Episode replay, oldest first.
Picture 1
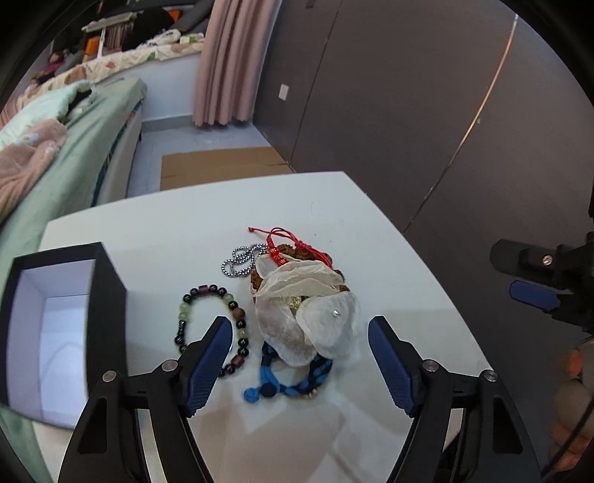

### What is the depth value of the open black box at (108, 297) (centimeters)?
10.9 cm.

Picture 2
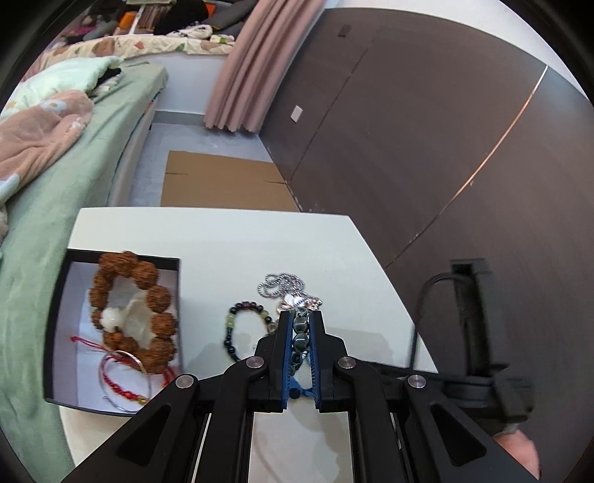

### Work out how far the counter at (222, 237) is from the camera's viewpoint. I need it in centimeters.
26.8 cm.

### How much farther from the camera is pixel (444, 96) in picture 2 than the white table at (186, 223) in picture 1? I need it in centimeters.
27.2 cm.

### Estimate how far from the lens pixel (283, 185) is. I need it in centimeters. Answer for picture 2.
127.6 cm.

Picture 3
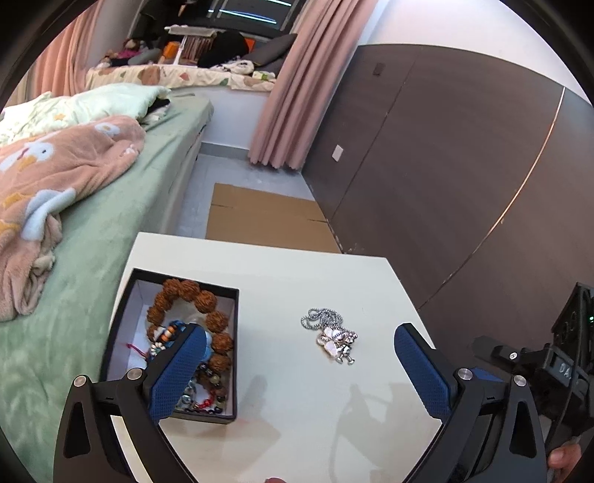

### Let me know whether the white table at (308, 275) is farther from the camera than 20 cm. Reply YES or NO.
YES.

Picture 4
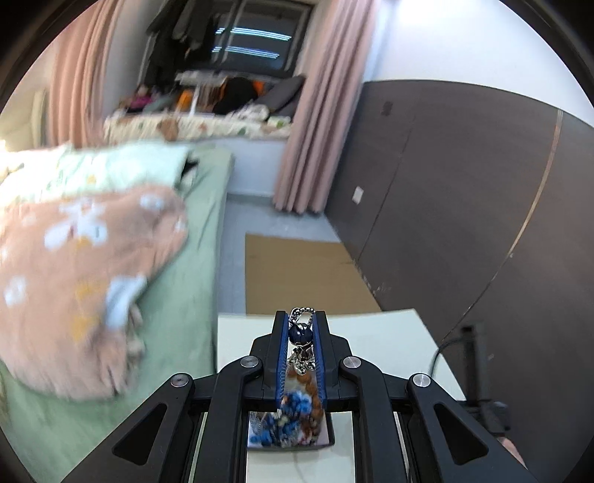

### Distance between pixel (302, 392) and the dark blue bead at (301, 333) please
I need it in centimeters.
18.7 cm.

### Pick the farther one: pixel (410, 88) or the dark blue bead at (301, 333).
Pixel (410, 88).

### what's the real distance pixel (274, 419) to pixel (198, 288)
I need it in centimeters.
28.8 cm.

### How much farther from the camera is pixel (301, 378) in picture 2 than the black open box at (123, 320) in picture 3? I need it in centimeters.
5.6 cm.

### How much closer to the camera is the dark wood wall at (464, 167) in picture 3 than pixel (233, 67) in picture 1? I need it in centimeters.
43.2 cm.

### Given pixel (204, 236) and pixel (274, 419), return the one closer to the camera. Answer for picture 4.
Pixel (274, 419).

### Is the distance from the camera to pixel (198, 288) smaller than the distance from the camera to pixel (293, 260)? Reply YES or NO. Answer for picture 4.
YES.

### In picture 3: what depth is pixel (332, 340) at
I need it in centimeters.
26.4 cm.

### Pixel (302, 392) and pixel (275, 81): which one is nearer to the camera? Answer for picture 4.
Pixel (302, 392).

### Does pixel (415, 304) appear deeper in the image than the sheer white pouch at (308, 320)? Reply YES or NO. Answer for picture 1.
YES.

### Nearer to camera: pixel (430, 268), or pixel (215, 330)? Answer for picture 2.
Pixel (215, 330).

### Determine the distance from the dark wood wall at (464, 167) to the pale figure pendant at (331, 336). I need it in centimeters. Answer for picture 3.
70.2 cm.

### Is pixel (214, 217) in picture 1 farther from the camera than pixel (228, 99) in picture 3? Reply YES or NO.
NO.

